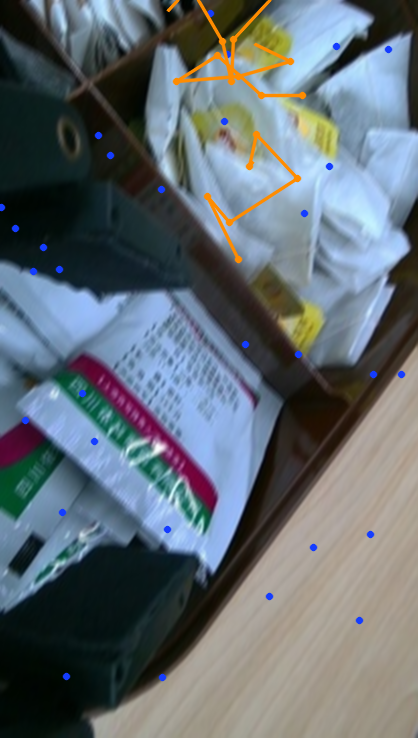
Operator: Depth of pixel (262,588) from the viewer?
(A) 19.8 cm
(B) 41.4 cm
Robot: (A)
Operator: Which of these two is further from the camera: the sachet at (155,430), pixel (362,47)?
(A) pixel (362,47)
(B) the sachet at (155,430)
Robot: (A)
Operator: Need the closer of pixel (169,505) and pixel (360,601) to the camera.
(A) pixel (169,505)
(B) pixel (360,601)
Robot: (A)
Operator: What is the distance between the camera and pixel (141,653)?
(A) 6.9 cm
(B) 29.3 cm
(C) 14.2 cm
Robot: (A)
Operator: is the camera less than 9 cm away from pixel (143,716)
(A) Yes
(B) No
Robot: (B)
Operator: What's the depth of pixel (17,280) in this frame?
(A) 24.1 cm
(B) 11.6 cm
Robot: (B)
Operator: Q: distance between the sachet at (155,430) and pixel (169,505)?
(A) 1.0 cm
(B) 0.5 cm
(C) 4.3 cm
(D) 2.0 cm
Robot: (D)
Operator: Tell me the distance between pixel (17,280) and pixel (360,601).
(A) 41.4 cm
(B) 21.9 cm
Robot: (B)
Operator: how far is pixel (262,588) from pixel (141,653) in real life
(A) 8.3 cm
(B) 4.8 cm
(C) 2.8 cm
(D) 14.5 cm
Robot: (D)
